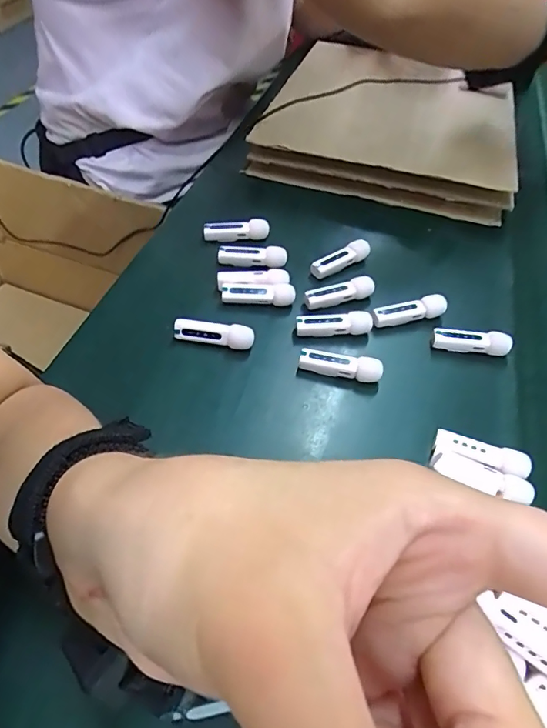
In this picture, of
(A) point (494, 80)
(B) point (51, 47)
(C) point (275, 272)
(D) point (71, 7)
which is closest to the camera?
(C) point (275, 272)

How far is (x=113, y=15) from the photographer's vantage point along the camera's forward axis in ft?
1.82

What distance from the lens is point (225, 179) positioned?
0.59m

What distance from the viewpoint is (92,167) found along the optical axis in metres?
0.69

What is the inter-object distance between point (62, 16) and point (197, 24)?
0.17 metres

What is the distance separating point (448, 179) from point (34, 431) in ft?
1.49

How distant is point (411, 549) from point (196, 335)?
1.025ft

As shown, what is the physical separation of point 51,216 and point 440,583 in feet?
2.58

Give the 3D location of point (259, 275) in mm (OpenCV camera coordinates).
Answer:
(-13, -79, 421)

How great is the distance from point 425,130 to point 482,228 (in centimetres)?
19.7

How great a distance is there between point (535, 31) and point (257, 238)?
1.072 feet

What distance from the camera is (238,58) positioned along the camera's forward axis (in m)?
0.58

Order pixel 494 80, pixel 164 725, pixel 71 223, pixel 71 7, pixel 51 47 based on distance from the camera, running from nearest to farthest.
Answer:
pixel 164 725 < pixel 494 80 < pixel 71 7 < pixel 51 47 < pixel 71 223

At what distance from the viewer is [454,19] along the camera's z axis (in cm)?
42.0

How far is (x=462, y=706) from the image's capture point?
8.4cm

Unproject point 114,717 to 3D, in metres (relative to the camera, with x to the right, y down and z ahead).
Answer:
(-0.079, 0.175, 0.235)

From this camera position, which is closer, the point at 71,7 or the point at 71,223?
the point at 71,7

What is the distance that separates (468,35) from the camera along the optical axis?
0.46 m

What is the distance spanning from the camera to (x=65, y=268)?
0.83 metres

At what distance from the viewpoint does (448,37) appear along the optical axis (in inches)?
17.79

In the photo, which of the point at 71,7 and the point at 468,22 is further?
the point at 71,7

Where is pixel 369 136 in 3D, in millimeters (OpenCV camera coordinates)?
(136, -322, 670)

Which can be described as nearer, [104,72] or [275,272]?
[275,272]
